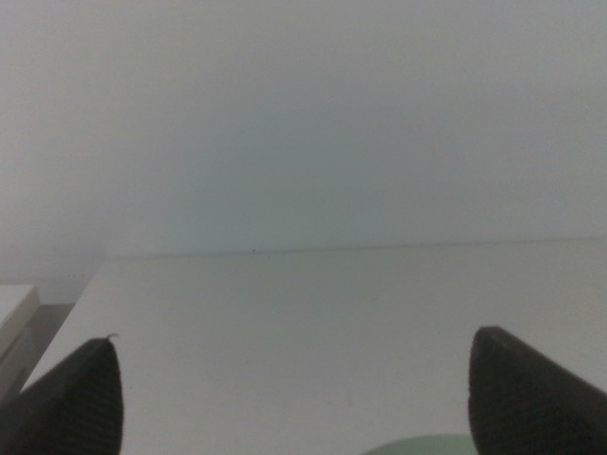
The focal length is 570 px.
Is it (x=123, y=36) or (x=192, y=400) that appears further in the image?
(x=123, y=36)

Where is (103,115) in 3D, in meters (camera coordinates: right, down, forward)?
(-0.210, -0.117, 0.594)

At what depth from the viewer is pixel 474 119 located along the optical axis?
0.607 metres

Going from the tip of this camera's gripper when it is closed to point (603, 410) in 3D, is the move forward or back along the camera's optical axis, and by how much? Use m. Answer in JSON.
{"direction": "back", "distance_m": 0.034}

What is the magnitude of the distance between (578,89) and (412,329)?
0.312m

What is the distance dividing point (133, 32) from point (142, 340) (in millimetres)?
301

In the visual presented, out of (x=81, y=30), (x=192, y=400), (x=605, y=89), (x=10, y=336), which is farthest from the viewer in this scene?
(x=605, y=89)

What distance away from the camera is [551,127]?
2.010 feet

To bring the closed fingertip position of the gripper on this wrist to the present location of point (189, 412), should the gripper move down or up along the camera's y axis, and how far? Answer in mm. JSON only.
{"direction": "down", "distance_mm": 103}

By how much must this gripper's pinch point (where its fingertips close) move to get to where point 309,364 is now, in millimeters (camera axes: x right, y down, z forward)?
(5, 80, 337)

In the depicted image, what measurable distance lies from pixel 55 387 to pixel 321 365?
375mm

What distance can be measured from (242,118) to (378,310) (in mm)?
243

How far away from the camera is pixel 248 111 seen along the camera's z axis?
0.596 meters

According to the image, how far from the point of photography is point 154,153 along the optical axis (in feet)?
2.004

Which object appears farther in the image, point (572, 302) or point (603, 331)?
point (572, 302)

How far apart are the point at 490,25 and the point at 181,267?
0.404m

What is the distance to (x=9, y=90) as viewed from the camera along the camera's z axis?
1.904 ft

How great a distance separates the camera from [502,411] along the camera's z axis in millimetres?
105

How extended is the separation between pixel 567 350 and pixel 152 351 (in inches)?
13.22

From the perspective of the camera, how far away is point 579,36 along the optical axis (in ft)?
1.895

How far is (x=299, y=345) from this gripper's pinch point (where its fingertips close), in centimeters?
36.9

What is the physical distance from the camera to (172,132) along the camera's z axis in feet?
1.975

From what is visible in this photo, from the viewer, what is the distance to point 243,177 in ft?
2.045

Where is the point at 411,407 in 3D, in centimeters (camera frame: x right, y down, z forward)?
(7.6, 12.6, 40.4)

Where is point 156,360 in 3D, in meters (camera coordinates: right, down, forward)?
(-0.121, 0.110, 0.467)

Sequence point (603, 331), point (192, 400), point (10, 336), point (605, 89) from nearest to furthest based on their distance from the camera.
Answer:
point (192, 400) < point (603, 331) < point (10, 336) < point (605, 89)
